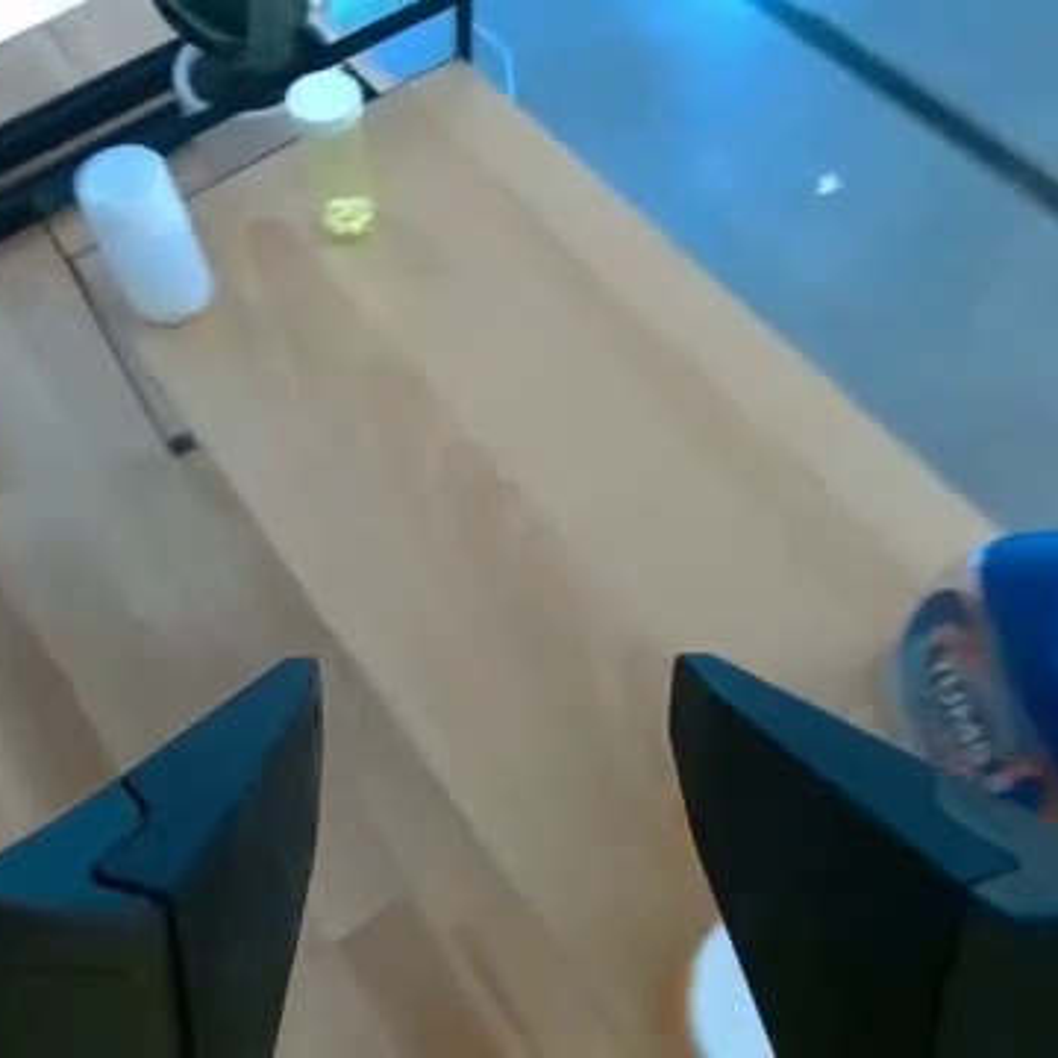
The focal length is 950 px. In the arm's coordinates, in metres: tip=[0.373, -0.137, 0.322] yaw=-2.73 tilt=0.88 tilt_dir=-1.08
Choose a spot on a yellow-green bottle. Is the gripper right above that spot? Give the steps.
Yellow-green bottle: pixel (327, 92)
Spot straight below the gripper: (515, 966)
Offset right in the picture ≈ -0.055 m
Offset up in the picture ≈ 0.257 m
Picture right, in the arm's axes = (cos(yaw), sin(yaw)) = (cos(-2.73), sin(-2.73)) = (-0.916, -0.400)
Picture up, in the arm's axes = (-sin(yaw), cos(yaw)) = (0.400, -0.916)
Move = offset right · picture right + offset up · picture up = -0.055 · (-0.916, -0.400) + 0.257 · (0.400, -0.916) = (0.153, -0.213) m
Target = tip + move = (0.373, -0.137) + (0.153, -0.213) = (0.526, -0.350) m
Length of the move = √(0.153² + (-0.213)²) = 0.262 m
Lined up (within 0.02 m)? 0.262 ≥ 0.02, so no
